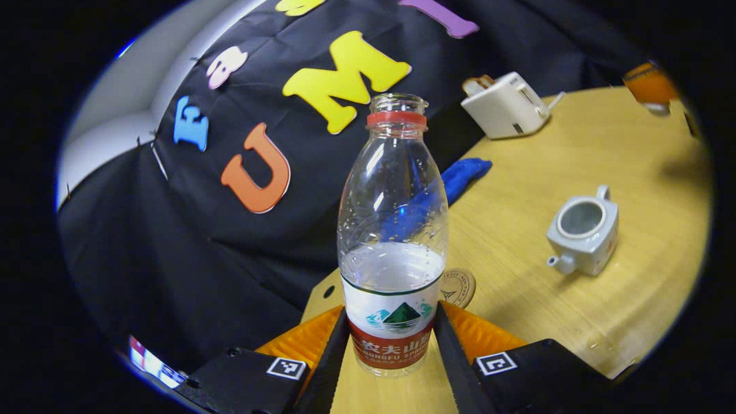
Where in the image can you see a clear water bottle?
[394, 238]

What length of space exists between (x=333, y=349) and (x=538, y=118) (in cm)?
51.3

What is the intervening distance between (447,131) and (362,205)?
1.788ft

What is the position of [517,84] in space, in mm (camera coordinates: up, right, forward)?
(282, 281, 290)

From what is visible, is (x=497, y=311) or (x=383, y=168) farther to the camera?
(x=497, y=311)

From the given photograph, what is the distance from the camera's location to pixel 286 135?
575mm

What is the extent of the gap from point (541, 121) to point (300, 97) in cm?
61.3

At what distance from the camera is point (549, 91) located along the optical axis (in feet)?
1.550

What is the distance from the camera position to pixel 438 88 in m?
0.496

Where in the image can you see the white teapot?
(582, 236)

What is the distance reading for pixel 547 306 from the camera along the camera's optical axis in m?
0.120

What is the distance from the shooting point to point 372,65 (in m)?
0.489

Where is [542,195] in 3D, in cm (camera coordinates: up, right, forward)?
(2.1, 23.8, 23.2)

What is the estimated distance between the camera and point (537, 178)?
0.874ft

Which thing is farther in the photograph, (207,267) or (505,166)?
(207,267)

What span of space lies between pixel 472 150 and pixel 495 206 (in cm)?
31.2

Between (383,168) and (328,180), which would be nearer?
(383,168)

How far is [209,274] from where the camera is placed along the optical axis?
0.593 metres

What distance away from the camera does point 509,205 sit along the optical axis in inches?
10.86
